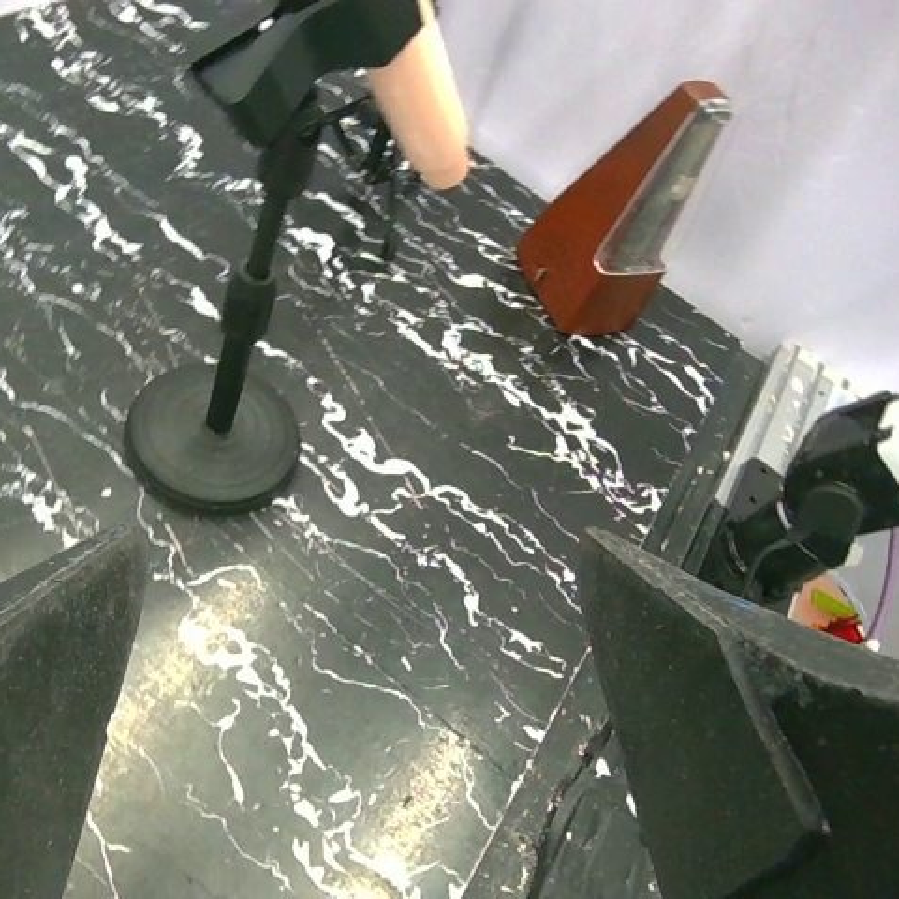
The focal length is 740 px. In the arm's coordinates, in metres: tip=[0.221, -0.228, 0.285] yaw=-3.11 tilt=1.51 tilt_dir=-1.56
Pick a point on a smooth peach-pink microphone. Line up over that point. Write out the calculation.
Smooth peach-pink microphone: pixel (414, 88)
Spot straight below the gripper: (192, 801)
Offset right in the picture ≈ 0.024 m
Offset up in the picture ≈ 0.223 m
Picture right, in the arm's axes = (cos(yaw), sin(yaw)) = (cos(-3.11), sin(-3.11)) = (-1.000, -0.032)
Picture up, in the arm's axes = (-sin(yaw), cos(yaw)) = (0.032, -1.000)
Move = offset right × picture right + offset up × picture up = 0.024 × (-1.000, -0.032) + 0.223 × (0.032, -1.000) = (-0.017, -0.224) m
Goal = tip + move = (0.221, -0.228) + (-0.017, -0.224) = (0.204, -0.452) m
Length of the move = √((-0.017)² + (-0.224)²) = 0.225 m
Lined up already (within 0.02 m)? 0.225 ≥ 0.02, so no
